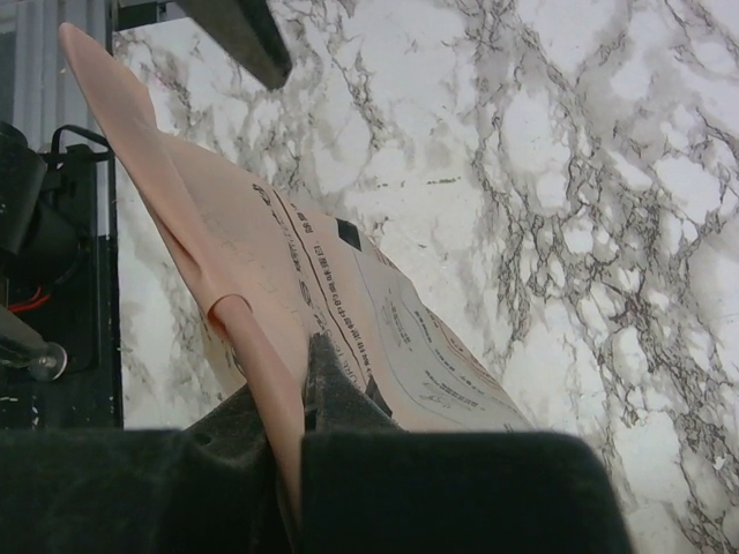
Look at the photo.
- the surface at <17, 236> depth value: 29.0 cm
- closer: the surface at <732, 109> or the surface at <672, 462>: The surface at <672, 462>
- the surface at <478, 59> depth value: 44.5 cm
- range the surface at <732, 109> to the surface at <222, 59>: 43.2 cm
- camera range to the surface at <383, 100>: 43.3 cm
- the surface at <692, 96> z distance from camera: 42.9 cm
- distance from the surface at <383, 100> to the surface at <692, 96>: 25.1 cm
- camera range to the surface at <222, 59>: 45.1 cm
